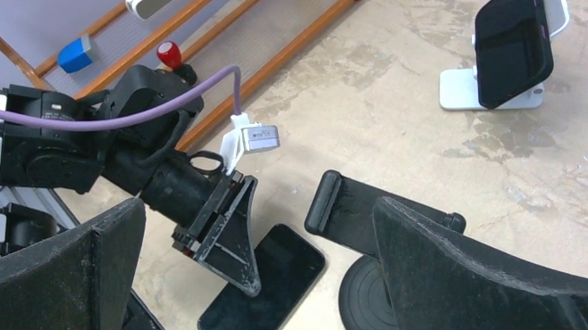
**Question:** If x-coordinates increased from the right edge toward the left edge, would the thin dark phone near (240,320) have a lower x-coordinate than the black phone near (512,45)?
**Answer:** no

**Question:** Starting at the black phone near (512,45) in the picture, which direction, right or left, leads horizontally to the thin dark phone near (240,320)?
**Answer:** left

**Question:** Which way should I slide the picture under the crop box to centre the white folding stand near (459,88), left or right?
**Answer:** left

